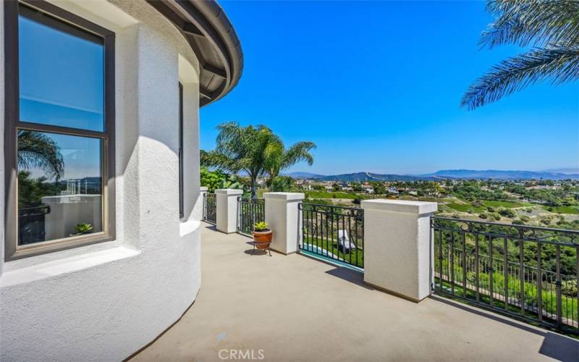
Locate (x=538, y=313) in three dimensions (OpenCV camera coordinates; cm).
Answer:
(310, 165, 308)

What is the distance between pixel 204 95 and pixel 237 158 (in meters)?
8.89

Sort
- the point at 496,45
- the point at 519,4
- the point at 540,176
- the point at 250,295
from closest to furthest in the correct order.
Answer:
the point at 250,295 → the point at 519,4 → the point at 496,45 → the point at 540,176

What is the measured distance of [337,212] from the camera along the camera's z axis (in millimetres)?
5469

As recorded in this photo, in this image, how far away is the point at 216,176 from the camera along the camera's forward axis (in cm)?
1401

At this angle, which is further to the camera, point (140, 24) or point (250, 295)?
point (250, 295)

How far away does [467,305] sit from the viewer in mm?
3504

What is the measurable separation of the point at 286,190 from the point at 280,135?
3.30m

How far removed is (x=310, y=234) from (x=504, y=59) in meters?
6.49

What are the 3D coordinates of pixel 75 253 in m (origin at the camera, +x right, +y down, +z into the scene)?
(-1.97, 0.66, 2.28)

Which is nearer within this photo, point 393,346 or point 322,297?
point 393,346

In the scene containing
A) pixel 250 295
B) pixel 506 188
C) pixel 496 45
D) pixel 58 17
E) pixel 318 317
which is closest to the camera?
pixel 58 17

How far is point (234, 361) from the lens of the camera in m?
2.49

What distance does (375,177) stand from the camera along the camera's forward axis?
79.5 feet

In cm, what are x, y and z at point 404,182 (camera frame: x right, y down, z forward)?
(1029, 16, 2219)

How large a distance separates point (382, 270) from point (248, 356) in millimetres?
2437

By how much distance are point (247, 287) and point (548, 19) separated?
803cm

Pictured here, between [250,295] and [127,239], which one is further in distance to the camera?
[250,295]

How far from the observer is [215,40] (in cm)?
324

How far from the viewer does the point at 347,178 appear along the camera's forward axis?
27.7 m

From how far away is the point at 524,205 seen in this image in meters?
15.6

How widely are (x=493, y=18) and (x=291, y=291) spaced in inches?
328

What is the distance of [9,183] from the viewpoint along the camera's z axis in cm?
189
